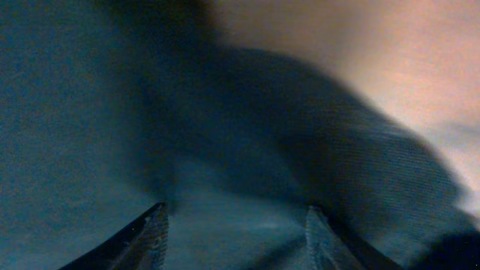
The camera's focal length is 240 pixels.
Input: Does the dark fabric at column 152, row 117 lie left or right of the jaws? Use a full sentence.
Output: For alignment with the dark fabric at column 152, row 117, the direction of travel is left.
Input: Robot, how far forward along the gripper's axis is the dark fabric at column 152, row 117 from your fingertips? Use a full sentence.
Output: Counting only the direction the gripper points, the dark fabric at column 152, row 117 is ahead of the jaw tips by 1.3 centimetres.
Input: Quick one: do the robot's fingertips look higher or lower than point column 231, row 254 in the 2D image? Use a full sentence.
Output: The robot's fingertips are higher in the 2D image.
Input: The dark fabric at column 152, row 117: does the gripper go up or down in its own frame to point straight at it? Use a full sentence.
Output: For pointing at the dark fabric at column 152, row 117, the required vertical shift in the gripper frame is up.
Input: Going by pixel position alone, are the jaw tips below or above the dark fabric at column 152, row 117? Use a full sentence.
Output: In the picture, the jaw tips are below the dark fabric at column 152, row 117.
